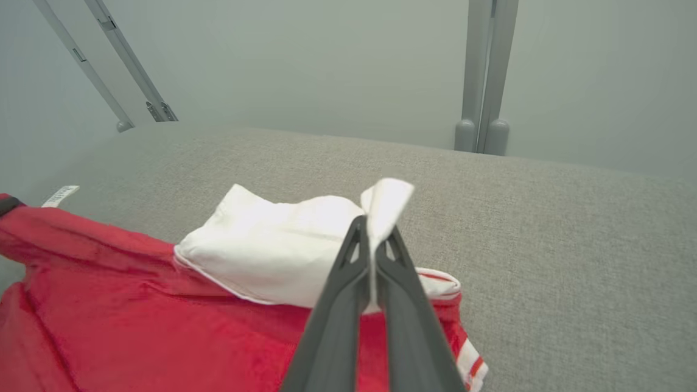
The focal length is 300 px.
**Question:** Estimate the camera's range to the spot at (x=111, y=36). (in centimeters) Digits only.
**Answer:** 83.5

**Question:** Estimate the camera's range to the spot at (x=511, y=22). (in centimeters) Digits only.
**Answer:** 43.7

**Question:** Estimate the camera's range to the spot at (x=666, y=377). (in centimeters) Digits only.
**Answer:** 14.8

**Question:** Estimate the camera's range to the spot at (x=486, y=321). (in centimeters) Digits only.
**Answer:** 18.8

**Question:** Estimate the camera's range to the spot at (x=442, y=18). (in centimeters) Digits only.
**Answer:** 48.0

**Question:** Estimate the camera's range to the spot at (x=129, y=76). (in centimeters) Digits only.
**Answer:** 91.0

